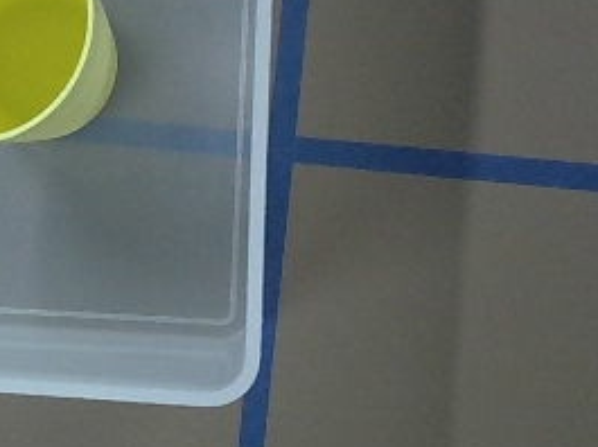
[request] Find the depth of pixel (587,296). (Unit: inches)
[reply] 15.4 inches
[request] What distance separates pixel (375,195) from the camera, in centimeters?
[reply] 39.4 centimeters
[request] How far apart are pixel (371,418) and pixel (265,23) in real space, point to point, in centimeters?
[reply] 16.2 centimeters
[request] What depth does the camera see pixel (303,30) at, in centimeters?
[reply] 39.6 centimeters
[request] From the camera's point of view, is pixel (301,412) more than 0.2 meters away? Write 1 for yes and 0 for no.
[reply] 1
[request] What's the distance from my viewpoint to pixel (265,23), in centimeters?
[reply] 29.9 centimeters
